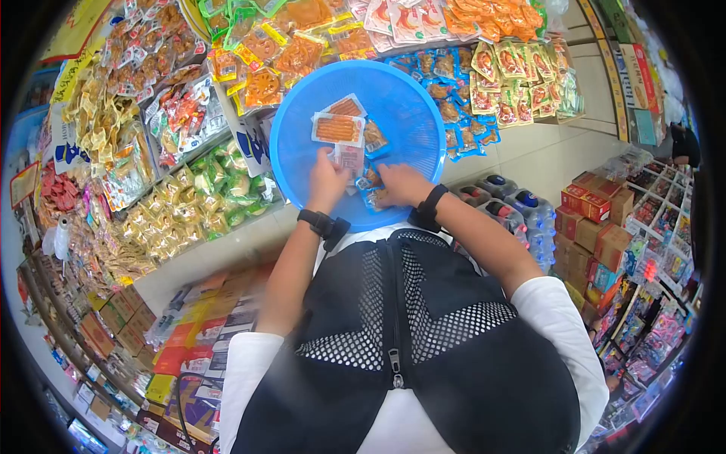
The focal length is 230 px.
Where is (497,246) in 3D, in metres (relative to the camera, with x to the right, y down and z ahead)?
(0.226, 0.035, 0.317)

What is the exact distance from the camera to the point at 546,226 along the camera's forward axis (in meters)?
0.850

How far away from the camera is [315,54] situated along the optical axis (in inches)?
13.98

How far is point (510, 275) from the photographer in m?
0.307

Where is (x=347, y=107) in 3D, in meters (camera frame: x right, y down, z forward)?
(-0.018, -0.273, 0.496)

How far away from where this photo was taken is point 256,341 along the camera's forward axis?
0.276 metres

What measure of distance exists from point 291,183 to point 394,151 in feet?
0.845

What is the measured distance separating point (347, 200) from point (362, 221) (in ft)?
0.254

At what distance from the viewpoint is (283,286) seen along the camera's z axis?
370 mm

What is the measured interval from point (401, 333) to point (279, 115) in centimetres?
43.5

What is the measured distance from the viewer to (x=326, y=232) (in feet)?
1.441

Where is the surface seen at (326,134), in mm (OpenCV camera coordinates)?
(-67, -210, 512)

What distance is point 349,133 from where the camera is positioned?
1.681ft

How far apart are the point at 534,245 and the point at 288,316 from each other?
1154 millimetres

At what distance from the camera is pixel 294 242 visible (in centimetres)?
39.8

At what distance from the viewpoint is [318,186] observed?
0.426 metres

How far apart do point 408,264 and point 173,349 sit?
53.30 inches

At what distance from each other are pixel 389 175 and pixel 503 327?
1.147ft
